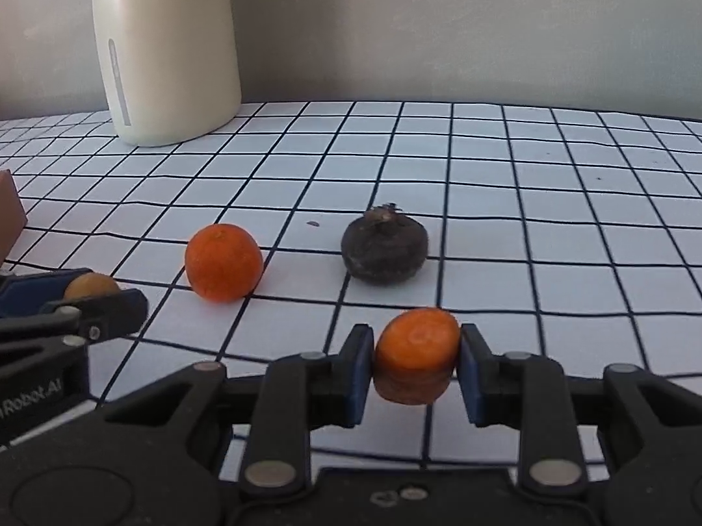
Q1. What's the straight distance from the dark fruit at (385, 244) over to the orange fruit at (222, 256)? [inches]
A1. Straight line: 3.1 inches.

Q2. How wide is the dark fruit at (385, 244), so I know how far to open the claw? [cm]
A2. About 4.3 centimeters, judging by the image.

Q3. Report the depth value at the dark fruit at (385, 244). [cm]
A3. The camera is 23.8 centimeters from the dark fruit at (385, 244).

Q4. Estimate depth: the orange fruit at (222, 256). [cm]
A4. The camera is 22.0 centimeters from the orange fruit at (222, 256).

